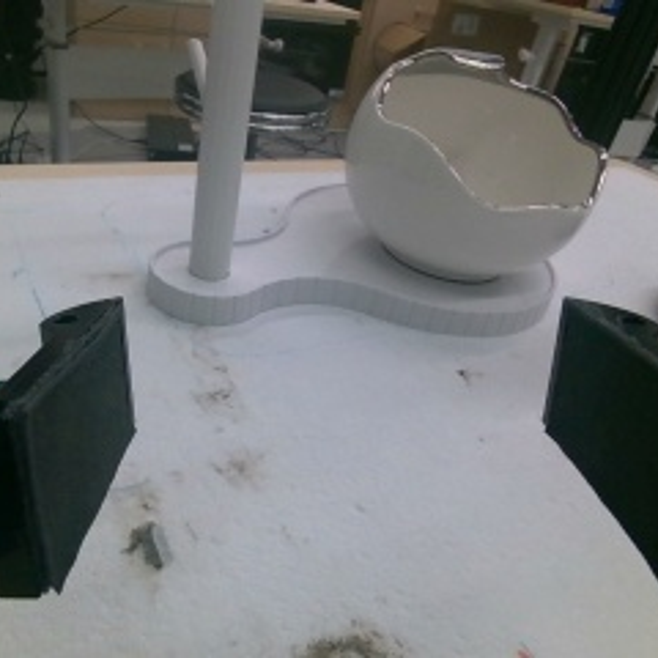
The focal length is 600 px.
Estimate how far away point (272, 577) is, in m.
0.177
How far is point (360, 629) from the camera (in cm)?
16.9
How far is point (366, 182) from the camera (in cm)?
30.5
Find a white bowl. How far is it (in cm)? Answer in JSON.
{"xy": [475, 168], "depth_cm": 37.1}
